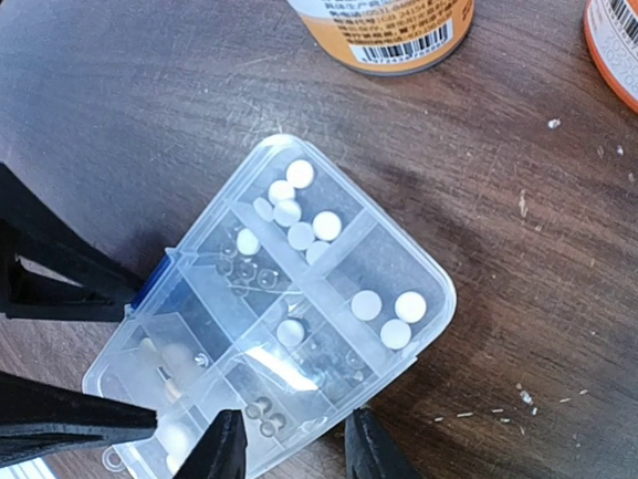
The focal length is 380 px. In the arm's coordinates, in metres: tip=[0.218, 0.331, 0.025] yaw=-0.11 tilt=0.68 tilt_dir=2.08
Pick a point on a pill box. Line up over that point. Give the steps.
Pill box: pixel (253, 330)
Going straight down, the gripper lands at: (296, 425)
Offset right in the picture ≈ -0.017 m
Offset up in the picture ≈ 0.026 m
Picture right, in the arm's axes = (cos(yaw), sin(yaw)) = (cos(-0.11), sin(-0.11)) = (0.994, -0.110)
Picture up, in the arm's axes = (-sin(yaw), cos(yaw)) = (0.110, 0.994)
Move = offset right · picture right + offset up · picture up = -0.017 · (0.994, -0.110) + 0.026 · (0.110, 0.994) = (-0.014, 0.028) m
Target = tip + move = (0.218, 0.331) + (-0.014, 0.028) = (0.204, 0.359) m
Length of the move = √((-0.014)² + 0.028²) = 0.031 m
Lined up already (within 0.02 m)? 0.031 ≥ 0.02, so no
